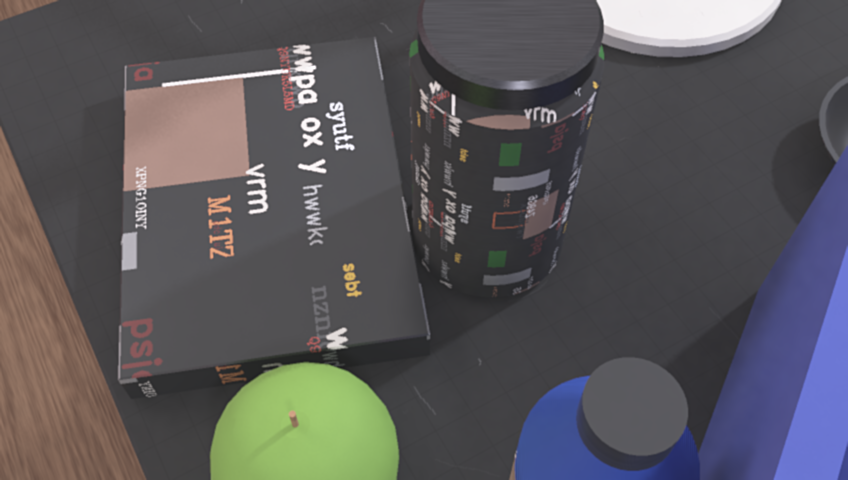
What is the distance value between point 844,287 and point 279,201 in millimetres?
274

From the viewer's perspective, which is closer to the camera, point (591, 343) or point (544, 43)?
point (544, 43)

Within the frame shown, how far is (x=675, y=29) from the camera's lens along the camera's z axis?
0.53m

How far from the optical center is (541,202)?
38.1 centimetres

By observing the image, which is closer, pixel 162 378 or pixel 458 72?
pixel 458 72

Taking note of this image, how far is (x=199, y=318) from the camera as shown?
1.367ft

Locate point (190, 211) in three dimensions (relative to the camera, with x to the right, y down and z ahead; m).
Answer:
(-0.114, -0.014, 0.449)

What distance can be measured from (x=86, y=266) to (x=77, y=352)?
104.3cm

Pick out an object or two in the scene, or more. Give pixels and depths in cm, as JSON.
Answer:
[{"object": "box", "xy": [262, 219], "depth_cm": 44.6}]

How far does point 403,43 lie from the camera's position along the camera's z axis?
541 millimetres

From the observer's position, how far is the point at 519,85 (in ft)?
1.06

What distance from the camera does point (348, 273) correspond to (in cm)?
42.9

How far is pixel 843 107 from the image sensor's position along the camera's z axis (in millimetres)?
496

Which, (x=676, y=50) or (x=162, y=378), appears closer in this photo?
(x=162, y=378)

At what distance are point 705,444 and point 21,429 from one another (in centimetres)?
121.0

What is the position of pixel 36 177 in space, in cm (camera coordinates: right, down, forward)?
(-20.6, -3.3, 48.8)

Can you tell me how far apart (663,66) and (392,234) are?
203 mm

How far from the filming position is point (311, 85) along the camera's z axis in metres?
0.49
